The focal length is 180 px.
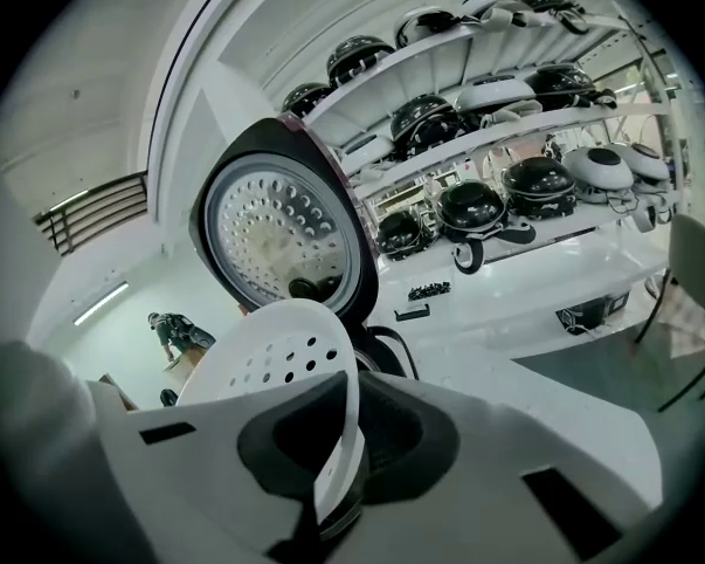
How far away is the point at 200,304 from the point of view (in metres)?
3.168

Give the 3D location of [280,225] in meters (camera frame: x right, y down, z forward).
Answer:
(-0.085, -0.067, 0.194)

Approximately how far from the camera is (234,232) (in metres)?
0.214

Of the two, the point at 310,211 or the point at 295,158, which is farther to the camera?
the point at 310,211

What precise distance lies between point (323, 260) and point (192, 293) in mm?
4472

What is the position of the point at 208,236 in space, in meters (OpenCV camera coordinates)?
(-0.215, -0.069, 0.219)

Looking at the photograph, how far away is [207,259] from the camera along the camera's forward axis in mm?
239

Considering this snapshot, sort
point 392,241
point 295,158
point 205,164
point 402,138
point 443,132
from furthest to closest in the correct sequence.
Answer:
point 205,164, point 392,241, point 402,138, point 443,132, point 295,158

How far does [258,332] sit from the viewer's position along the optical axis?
0.165 metres

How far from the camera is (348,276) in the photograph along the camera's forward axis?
0.676 ft

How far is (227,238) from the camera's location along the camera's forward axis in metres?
0.222

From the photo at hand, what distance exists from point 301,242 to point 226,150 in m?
0.136

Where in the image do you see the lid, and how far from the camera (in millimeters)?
(282, 234), 202 millimeters

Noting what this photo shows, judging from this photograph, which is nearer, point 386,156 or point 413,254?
point 386,156

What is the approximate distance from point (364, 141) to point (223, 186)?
0.801 metres

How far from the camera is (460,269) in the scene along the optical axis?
0.649 metres

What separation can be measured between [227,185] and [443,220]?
0.915 meters

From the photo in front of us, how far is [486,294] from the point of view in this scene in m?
0.889
